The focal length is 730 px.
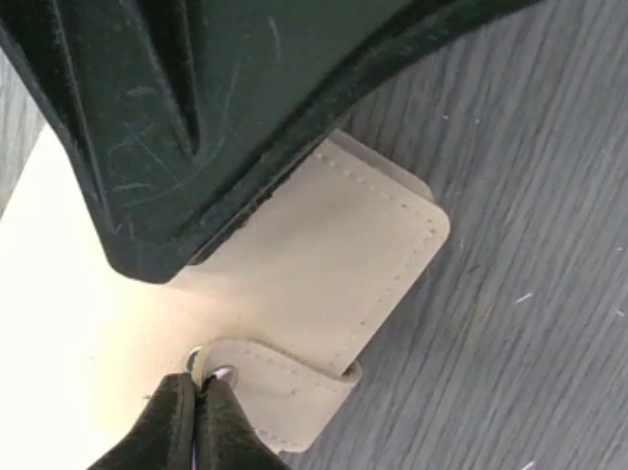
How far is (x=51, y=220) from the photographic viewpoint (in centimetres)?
14.0

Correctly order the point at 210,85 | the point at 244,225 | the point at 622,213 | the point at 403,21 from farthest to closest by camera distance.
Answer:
the point at 622,213 → the point at 244,225 → the point at 210,85 → the point at 403,21

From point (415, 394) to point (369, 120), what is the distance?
0.066 m

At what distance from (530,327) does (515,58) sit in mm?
59

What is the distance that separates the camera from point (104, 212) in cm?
12.2

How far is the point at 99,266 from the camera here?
142 millimetres

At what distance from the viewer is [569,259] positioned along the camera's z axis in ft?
0.545

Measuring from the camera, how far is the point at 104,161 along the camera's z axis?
0.115m

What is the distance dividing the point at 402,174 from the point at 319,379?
0.044m

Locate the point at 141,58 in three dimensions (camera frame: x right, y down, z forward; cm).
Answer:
(-2.4, -2.4, 10.1)

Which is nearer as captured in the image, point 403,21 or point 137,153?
point 403,21

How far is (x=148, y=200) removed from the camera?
0.384 ft

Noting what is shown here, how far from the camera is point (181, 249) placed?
0.121m

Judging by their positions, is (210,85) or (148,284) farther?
(148,284)

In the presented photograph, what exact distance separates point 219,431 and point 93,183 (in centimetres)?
4.6

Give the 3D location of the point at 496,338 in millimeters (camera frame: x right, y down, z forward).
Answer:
(41, 24, 172)

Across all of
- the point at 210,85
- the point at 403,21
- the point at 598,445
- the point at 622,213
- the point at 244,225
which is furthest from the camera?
the point at 598,445

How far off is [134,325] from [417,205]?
0.060 meters

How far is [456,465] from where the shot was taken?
0.605 ft

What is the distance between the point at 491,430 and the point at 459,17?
0.132 metres

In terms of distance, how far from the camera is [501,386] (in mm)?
177

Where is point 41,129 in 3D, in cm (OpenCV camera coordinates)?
(-5.7, -2.2, 14.8)

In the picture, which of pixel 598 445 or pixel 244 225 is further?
pixel 598 445
